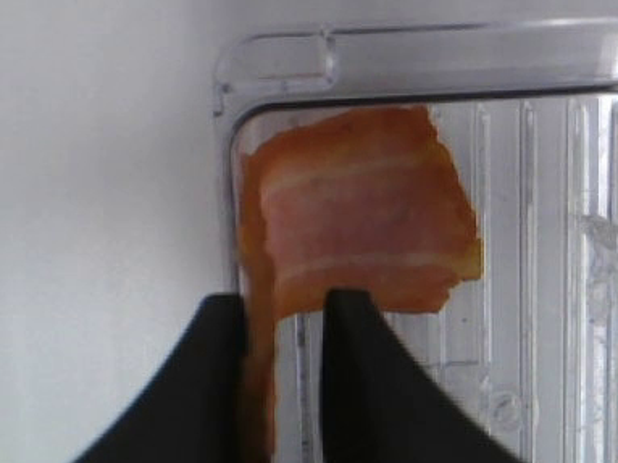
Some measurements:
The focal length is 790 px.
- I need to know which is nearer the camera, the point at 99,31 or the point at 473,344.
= point at 99,31
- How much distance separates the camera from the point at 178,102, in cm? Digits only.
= 17.9
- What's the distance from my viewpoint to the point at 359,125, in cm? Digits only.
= 18.2
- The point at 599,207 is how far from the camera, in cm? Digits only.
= 19.8
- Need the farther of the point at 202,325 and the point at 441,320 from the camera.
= point at 441,320
